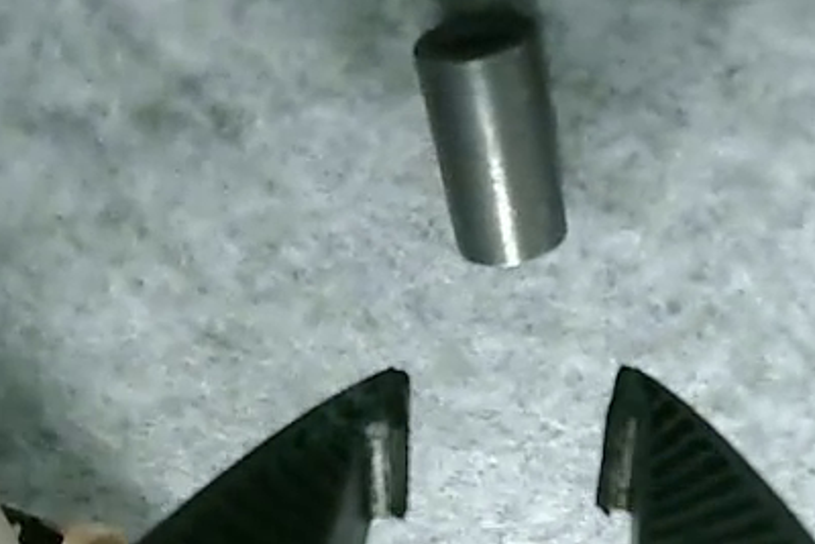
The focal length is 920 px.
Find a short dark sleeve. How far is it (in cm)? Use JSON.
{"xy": [492, 137], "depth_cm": 13.0}
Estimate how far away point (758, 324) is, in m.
0.154
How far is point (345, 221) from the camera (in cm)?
16.0
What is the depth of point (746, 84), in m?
0.134
